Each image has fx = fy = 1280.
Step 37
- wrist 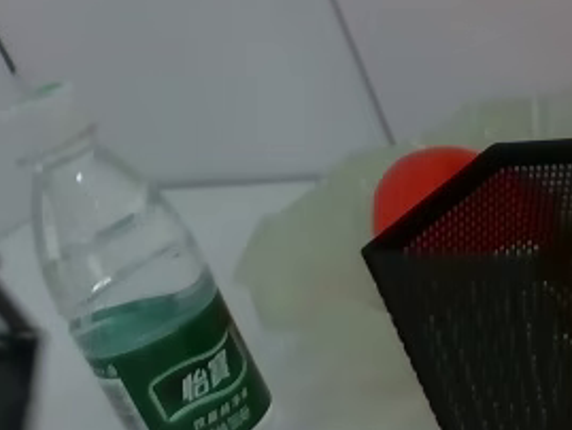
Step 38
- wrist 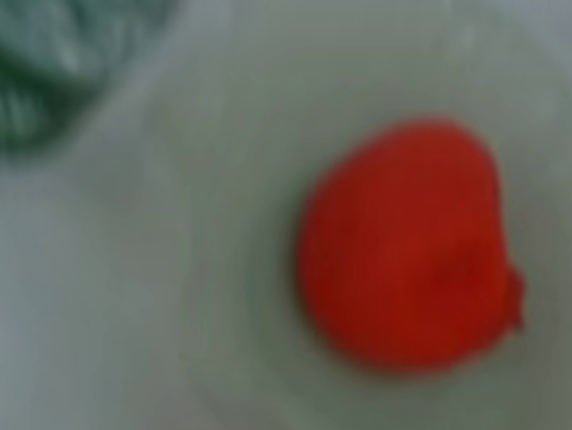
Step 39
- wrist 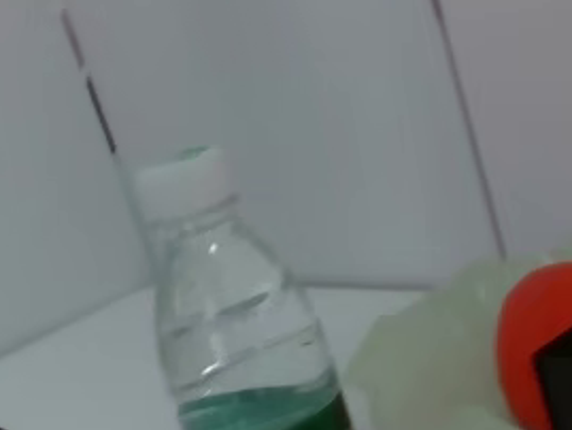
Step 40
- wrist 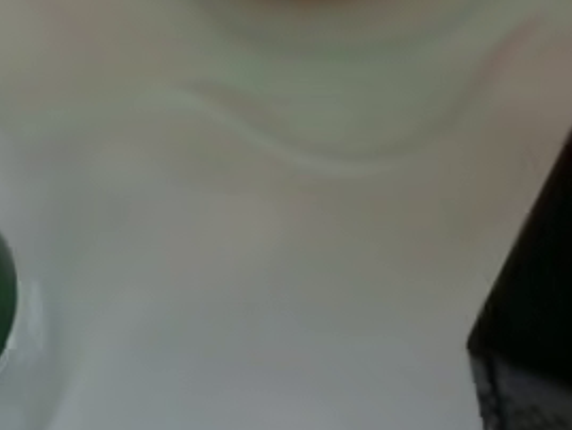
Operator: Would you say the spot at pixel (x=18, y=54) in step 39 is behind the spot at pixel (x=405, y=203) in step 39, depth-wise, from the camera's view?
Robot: yes
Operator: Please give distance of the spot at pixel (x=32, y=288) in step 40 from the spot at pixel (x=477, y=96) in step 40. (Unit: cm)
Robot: 10.9 centimetres
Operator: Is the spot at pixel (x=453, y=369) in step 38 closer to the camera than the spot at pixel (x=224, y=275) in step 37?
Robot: yes
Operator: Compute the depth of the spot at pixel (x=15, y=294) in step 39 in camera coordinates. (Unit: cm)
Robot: 100.6 centimetres
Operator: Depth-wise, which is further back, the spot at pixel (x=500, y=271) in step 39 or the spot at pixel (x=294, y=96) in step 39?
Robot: the spot at pixel (x=294, y=96) in step 39
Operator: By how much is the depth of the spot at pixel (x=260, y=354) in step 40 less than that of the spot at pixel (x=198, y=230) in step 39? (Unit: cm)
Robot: 16.5 centimetres
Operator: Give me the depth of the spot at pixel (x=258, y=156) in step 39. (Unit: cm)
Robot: 89.9 centimetres
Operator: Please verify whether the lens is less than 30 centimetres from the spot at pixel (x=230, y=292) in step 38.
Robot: no
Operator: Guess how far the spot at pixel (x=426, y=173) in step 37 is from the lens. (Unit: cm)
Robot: 57.6 centimetres
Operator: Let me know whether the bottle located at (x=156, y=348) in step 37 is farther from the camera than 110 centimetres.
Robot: no
